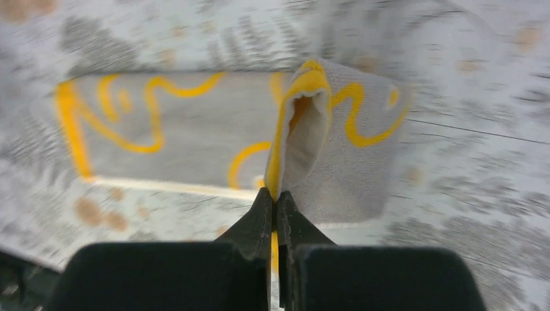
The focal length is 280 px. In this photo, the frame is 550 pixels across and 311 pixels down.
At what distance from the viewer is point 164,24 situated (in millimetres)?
260

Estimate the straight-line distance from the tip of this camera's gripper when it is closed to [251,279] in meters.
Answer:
0.100

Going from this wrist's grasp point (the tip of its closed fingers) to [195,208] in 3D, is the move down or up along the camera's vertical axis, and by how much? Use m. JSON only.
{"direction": "down", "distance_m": 0.038}

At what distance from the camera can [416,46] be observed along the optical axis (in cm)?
22.2

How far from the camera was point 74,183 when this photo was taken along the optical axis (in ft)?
1.120

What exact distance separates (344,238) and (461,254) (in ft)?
0.362

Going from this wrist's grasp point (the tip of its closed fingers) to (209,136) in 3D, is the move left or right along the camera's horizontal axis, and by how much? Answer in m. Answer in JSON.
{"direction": "left", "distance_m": 0.067}

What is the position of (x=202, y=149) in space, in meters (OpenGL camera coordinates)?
(-0.076, 0.010, -0.287)

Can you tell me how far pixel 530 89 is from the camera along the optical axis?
215 millimetres

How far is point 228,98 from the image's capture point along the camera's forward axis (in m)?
0.267

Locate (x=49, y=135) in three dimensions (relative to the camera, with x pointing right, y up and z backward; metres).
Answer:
(-0.268, 0.028, -0.327)

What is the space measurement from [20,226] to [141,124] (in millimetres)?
270

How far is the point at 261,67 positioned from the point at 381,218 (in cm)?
18.2

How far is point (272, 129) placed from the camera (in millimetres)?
267

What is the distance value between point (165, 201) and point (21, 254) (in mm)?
271

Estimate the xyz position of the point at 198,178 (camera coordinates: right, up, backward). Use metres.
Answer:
(-0.084, -0.021, -0.299)

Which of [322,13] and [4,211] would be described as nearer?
[322,13]

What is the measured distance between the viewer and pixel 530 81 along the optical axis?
8.40 inches

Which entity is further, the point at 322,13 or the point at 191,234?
the point at 191,234

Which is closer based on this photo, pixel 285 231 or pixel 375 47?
pixel 285 231

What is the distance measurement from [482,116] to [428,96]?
46mm

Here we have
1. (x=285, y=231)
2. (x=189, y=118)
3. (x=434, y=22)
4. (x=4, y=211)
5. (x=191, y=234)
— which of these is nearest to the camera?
(x=285, y=231)

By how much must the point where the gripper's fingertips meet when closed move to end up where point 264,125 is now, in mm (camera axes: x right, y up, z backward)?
(-12, 49, -118)

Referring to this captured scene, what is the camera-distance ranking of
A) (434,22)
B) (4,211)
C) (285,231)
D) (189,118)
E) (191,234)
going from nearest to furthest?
1. (285,231)
2. (434,22)
3. (189,118)
4. (191,234)
5. (4,211)

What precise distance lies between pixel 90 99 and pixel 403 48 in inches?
12.01

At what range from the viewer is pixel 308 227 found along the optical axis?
8.9cm

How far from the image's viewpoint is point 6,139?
0.343 metres
